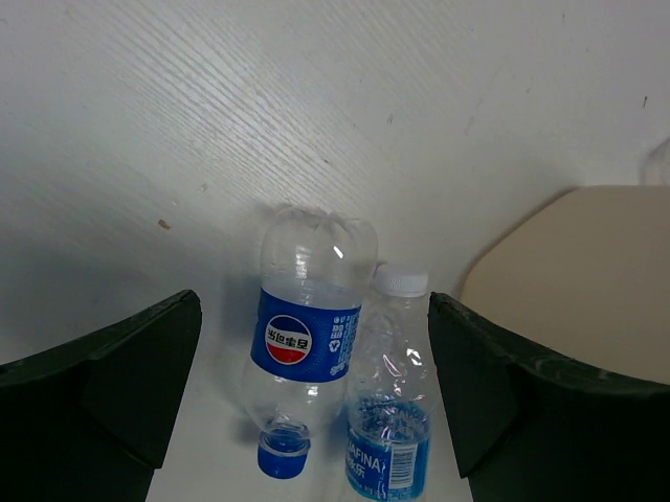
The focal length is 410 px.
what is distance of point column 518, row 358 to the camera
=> Point column 518, row 358 appears at a camera distance of 8.5 cm.
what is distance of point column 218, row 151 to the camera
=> Point column 218, row 151 appears at a camera distance of 22.4 cm.
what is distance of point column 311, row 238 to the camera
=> Point column 311, row 238 appears at a camera distance of 25.7 cm.
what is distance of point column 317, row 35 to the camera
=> Point column 317, row 35 appears at a camera distance of 23.1 cm.
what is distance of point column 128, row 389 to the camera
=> Point column 128, row 389 appears at a camera distance of 9.7 cm.
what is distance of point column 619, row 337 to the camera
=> Point column 619, row 337 appears at a camera distance of 20.2 cm.
